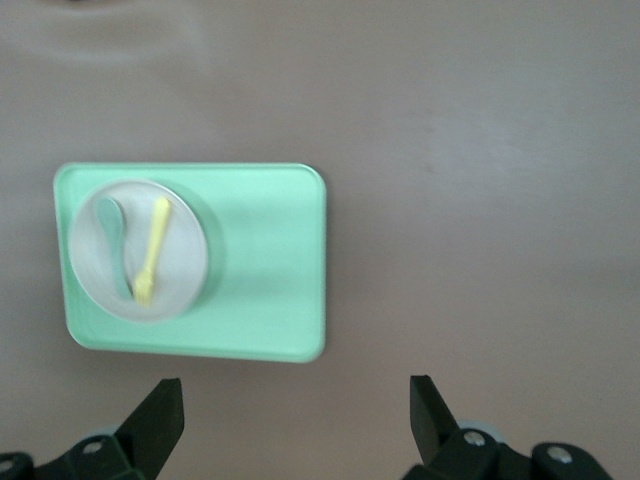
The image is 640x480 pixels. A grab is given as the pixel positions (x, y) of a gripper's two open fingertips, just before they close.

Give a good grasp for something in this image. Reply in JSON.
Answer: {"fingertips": [[137, 248], [170, 258]]}

